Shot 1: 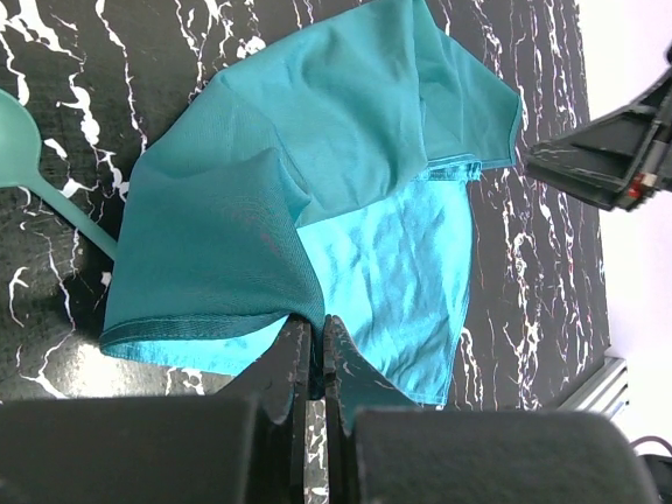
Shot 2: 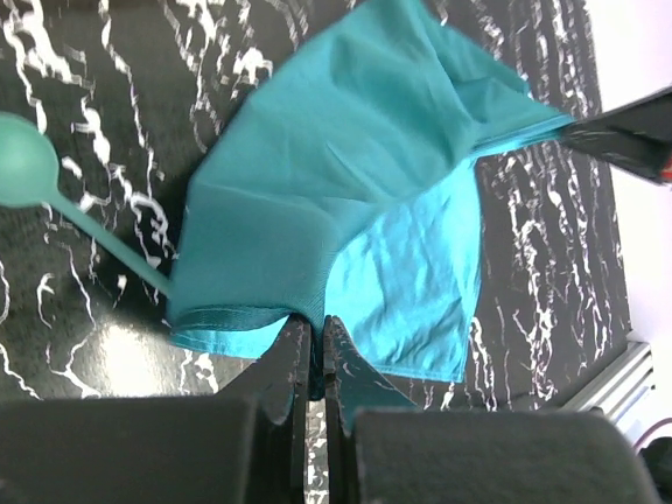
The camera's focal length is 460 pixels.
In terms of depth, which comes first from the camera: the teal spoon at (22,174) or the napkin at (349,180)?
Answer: That would be the teal spoon.
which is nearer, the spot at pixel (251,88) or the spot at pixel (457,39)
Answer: The spot at pixel (251,88).
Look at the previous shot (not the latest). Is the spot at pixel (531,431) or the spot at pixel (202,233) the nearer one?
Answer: The spot at pixel (531,431), I think.
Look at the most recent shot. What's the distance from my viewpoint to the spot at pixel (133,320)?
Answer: 261 millimeters from the camera.
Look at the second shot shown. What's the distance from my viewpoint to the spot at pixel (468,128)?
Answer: Depth: 365 millimeters.
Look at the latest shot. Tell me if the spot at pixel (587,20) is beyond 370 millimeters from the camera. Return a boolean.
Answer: True
